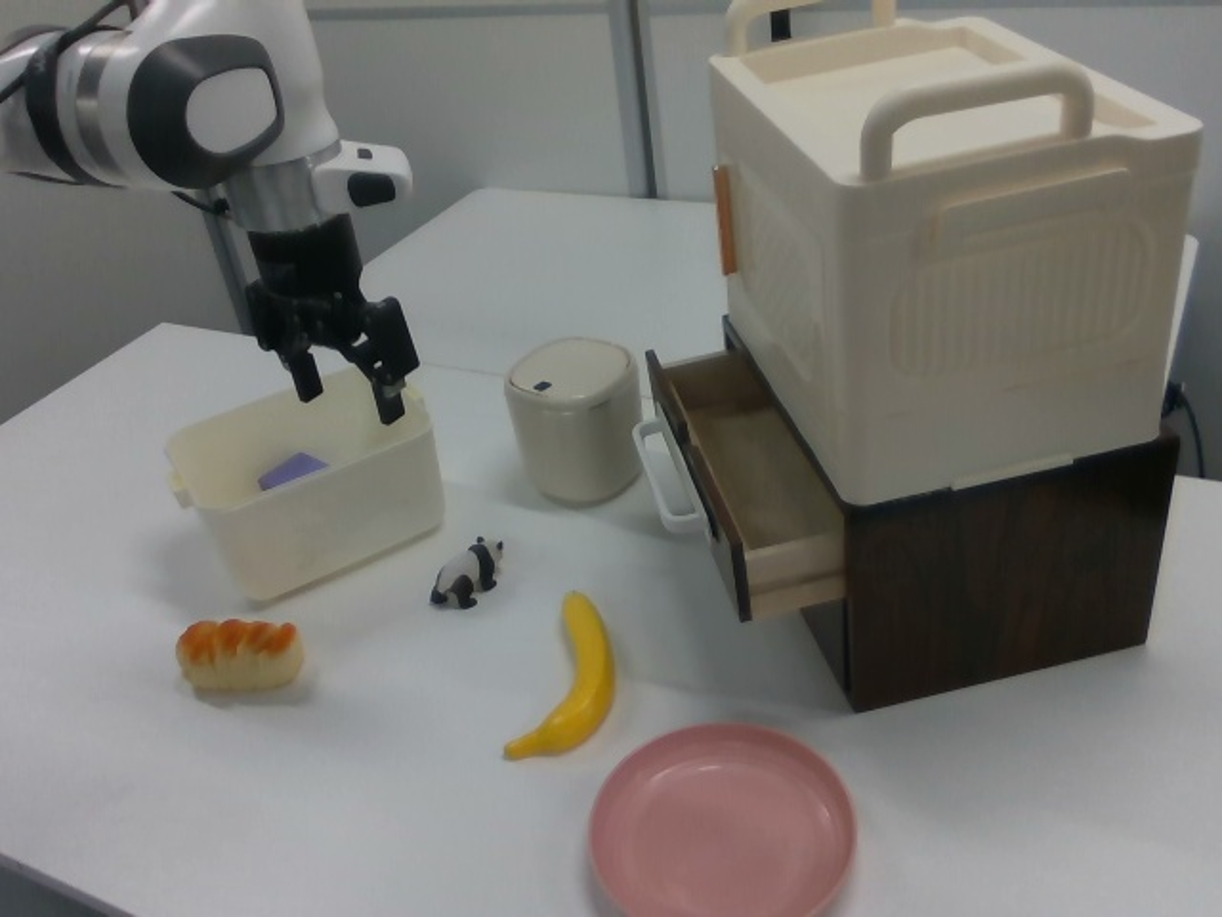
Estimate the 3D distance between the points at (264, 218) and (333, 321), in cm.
9.8
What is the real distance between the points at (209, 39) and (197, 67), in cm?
2.9
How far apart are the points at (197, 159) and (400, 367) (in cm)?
22.2
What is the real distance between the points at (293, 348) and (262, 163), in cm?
17.1
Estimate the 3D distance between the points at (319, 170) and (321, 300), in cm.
10.7
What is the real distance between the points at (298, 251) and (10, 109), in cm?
19.6
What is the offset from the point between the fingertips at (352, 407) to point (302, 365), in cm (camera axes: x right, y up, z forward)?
-4.1, 3.4, 0.4
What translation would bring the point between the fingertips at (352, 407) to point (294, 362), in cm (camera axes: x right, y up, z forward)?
-4.6, 3.7, -0.2
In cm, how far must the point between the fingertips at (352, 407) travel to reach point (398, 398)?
6.0
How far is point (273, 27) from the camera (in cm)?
74.8
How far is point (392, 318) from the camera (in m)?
0.857
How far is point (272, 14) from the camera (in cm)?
74.5
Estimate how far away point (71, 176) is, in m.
0.748
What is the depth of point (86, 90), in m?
0.691
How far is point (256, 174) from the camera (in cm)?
78.7
